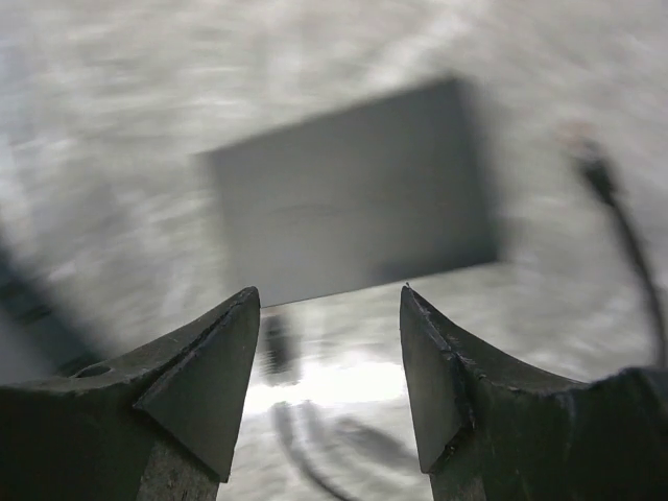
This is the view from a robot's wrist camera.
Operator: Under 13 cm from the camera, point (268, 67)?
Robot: no
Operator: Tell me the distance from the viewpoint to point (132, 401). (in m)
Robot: 0.062
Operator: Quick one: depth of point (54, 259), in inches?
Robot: 12.4
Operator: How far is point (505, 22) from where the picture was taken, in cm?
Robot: 21.9
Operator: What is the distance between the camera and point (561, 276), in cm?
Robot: 22.0
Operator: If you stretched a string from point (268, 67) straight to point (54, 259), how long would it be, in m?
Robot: 0.223
